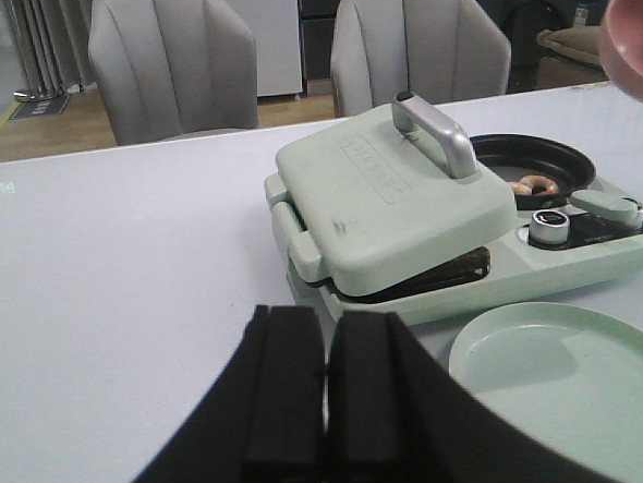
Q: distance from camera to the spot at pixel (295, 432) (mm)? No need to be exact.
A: ~77 mm
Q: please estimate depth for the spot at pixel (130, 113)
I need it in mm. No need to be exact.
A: ~1590 mm
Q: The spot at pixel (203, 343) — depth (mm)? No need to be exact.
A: ~491 mm
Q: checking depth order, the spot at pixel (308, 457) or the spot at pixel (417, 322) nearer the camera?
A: the spot at pixel (308, 457)
